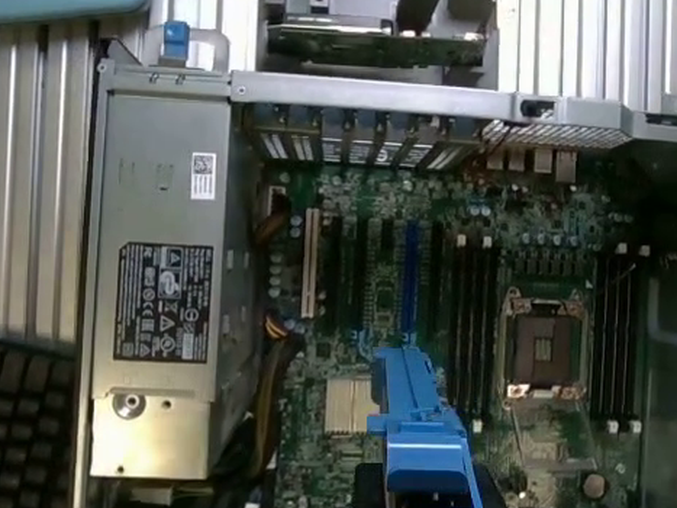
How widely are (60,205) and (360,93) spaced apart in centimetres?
29.9

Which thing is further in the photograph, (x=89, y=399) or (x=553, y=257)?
(x=553, y=257)

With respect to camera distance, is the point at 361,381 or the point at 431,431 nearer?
the point at 431,431

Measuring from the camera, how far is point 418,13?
0.463m

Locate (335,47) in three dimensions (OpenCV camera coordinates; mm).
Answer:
(-2, -156, 432)

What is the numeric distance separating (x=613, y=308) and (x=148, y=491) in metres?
0.385

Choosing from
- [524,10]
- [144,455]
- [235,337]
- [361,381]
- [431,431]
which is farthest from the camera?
[524,10]

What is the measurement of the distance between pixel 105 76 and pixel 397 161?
0.721 feet

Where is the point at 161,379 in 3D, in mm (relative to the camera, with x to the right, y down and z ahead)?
(-96, 68, 317)

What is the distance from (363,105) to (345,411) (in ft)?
0.821

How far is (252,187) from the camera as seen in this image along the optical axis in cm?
41.3

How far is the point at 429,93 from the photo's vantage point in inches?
12.55

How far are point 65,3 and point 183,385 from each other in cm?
32.3

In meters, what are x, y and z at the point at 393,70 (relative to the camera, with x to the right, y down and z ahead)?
(0.047, -0.155, 0.482)

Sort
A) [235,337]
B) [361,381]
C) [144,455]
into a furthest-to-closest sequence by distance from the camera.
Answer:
[361,381] → [235,337] → [144,455]

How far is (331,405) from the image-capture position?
1.491 ft

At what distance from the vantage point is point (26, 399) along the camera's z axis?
0.449 m

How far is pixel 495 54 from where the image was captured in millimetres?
486

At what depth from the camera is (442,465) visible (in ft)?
0.353

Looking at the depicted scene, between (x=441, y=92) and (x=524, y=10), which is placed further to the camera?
(x=524, y=10)

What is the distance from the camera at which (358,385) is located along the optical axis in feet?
1.507

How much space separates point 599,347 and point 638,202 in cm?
12.8

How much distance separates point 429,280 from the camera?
18.28 inches
